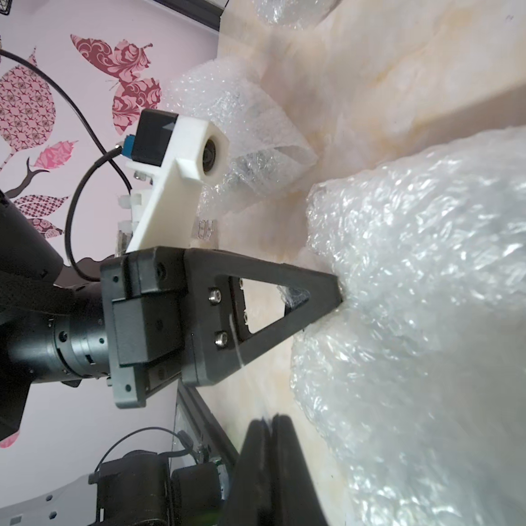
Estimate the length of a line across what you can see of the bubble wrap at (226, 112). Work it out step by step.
Physical size ≈ 15.8 cm
Opposite edges: (206, 63), (262, 198)
Size in the image = √((262 - 206)² + (198 - 63)²) = 146 px
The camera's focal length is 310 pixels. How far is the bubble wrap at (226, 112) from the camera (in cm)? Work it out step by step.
Depth = focal length × physical size / size in the image = 310 × 15.8 / 146 = 33.5 cm
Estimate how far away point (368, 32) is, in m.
0.251
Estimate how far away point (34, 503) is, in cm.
30.6
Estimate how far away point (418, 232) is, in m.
0.106
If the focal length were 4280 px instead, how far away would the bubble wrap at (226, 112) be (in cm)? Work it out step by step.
Depth = focal length × physical size / size in the image = 4280 × 15.8 / 146 = 463.2 cm
